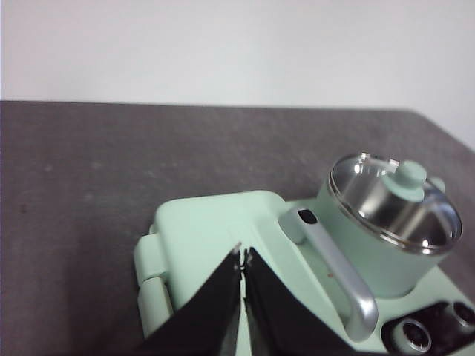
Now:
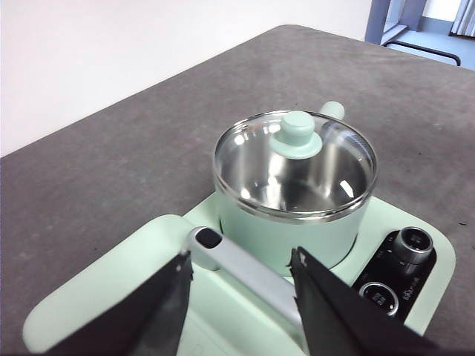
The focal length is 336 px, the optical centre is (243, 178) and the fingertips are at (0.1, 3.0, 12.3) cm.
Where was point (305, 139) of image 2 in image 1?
[413, 186]
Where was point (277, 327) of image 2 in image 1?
[331, 304]
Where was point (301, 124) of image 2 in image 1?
[416, 173]
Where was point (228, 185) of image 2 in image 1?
[338, 189]
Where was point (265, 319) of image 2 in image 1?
[324, 294]
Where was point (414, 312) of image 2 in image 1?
out of view
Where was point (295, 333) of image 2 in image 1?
[345, 314]
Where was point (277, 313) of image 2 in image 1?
[342, 293]
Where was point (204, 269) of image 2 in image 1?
[289, 240]
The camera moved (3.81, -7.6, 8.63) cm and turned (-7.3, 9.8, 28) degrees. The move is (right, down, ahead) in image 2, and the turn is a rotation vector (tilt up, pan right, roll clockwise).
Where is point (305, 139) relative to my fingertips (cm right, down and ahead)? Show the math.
Same point in image 1: (413, 186)
Lens distortion: small
Corrected for the turn = (413, 186) rotated by (7.3, -9.8, -28) degrees = (325, 82)
Parallax in y = 82 - 139 = -57 px
Pixels from centre = 82 - 178 = -96 px
Depth = (focal length * move down - pixels from centre * move ahead) / parallax = (336 * (-7.6) - (-96) * 8.63) / (-57) = (-2553.6 - (-828.48)) / (-57) = -1725.12 / (-57) = 30.3 cm
Right of the camera = (x - centre x) * depth / focal length = (305 - 243) * 30.3 / 336 = 5.6 cm
Down from the camera = (y - centre y) * depth / focal length = (139 - 178) * 30.3 / 336 = -3.5 cm
Offset = (right, down, depth) - fingertips = (5.6, -3.5, 30.3) - (0.1, 3.0, 12.3) = (5.5, -6.5, 18.0) cm
Between the fingers? no
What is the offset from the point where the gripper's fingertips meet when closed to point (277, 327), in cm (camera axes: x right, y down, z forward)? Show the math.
Same point in image 1: (331, 304)
Lens distortion: small
Corrected for the turn = (331, 304) rotated by (7.3, -9.8, -28) degrees = (307, 216)
Parallax in y = 216 - 327 = -111 px
Pixels from centre = 216 - 178 = 38 px
Depth = (focal length * move down - pixels from centre * move ahead) / parallax = (336 * (-7.6) - 38 * 8.63) / (-111) = (-2553.6 - 327.94) / (-111) = -2881.54 / (-111) = 26.0 cm
Right of the camera = (x - centre x) * depth / focal length = (277 - 243) * 26.0 / 336 = 2.6 cm
Down from the camera = (y - centre y) * depth / focal length = (327 - 178) * 26.0 / 336 = 11.5 cm
Offset = (right, down, depth) - fingertips = (2.6, 11.5, 26.0) - (0.1, 3.0, 12.3) = (2.5, 8.5, 13.7) cm
Between the fingers? no
